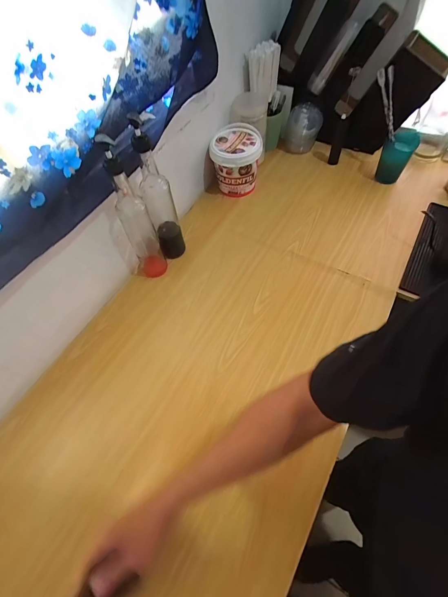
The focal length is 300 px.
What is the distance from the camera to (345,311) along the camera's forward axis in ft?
2.082

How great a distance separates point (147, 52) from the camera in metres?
0.523

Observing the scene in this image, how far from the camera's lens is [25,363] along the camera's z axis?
582 mm

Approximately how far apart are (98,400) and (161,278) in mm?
301

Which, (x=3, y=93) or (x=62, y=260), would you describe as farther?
(x=62, y=260)

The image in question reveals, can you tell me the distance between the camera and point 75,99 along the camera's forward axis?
1.456 ft

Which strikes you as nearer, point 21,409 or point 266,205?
point 21,409

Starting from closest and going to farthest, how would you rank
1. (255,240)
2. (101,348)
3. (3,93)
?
(3,93), (101,348), (255,240)

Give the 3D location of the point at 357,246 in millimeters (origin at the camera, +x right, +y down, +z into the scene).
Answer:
(332, -130, 745)

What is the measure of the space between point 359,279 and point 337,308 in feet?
0.287

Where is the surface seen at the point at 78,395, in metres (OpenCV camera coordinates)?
(-0.304, 0.203, 0.626)

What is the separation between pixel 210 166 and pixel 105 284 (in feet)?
1.351

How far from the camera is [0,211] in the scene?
402 mm

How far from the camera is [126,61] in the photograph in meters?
0.513

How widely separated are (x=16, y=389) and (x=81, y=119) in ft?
1.636

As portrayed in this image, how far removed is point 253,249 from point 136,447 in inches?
20.54

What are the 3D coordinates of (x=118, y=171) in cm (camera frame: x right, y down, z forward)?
(-17.5, -21.0, 49.5)

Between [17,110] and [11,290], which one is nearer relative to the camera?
[17,110]

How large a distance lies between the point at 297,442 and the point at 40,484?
481mm

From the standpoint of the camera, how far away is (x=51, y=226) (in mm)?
515

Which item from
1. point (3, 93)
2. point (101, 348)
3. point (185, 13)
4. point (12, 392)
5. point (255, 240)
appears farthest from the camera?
point (255, 240)

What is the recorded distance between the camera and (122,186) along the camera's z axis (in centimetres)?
52.1

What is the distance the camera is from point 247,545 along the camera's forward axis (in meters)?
0.467
